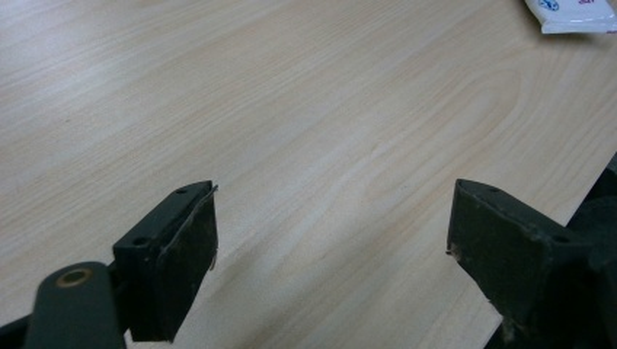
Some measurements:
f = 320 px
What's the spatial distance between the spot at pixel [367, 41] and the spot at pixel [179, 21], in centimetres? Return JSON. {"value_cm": 11.2}
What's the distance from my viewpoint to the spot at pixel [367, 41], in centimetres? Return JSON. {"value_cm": 18.8}
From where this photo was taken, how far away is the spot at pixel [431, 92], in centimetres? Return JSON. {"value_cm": 17.1}
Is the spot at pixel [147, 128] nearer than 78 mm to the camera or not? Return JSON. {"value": false}
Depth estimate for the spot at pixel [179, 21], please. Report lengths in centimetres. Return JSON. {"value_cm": 18.5}
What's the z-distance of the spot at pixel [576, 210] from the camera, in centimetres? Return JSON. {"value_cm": 14.3}
